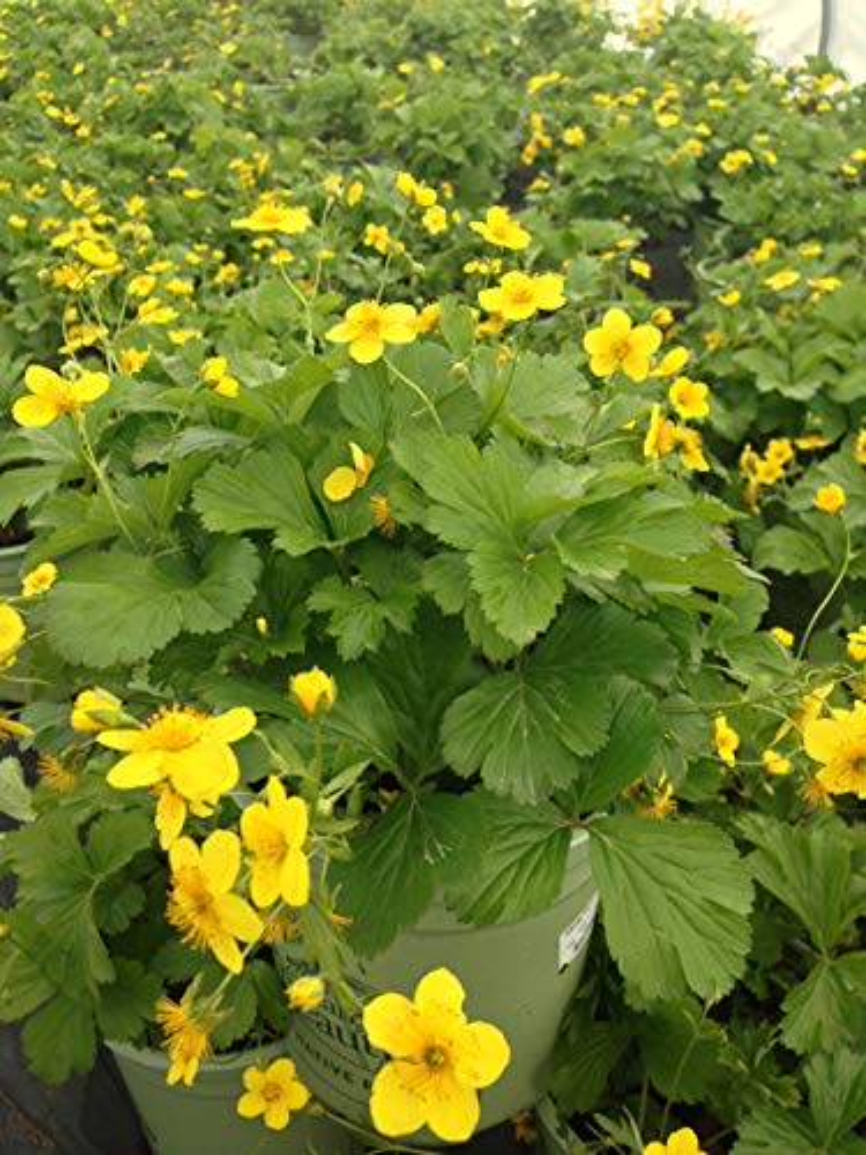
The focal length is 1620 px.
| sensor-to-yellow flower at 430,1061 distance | 58.3 cm. |
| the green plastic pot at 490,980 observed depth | 73.7 cm. |
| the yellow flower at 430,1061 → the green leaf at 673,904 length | 13.6 cm. |
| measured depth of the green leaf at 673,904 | 66.6 cm. |
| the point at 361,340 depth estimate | 72.1 cm. |
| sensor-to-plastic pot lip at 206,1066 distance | 83.0 cm. |
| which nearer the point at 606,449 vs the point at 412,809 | The point at 412,809. |
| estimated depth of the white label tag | 77.3 cm. |
